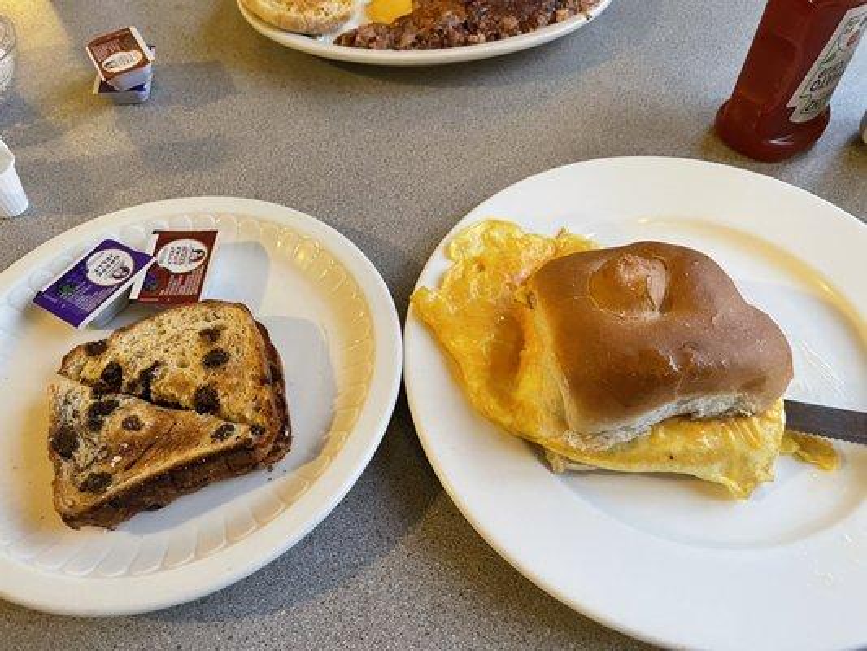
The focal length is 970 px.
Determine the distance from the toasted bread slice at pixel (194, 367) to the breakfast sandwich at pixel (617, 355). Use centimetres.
They're about 17.1 cm apart.
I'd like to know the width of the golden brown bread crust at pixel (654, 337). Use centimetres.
Approximately 9.9 cm.
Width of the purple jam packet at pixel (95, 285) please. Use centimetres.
2.9 cm
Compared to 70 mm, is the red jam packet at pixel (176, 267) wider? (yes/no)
No.
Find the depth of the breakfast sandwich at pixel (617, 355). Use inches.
The depth is 13.8 in.
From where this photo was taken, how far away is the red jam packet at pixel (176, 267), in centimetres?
Close to 44.1 cm.
